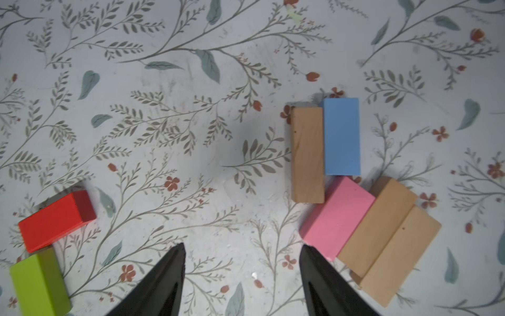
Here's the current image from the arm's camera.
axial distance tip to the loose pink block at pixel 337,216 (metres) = 0.047
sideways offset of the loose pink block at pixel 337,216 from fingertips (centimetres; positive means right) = 7.5
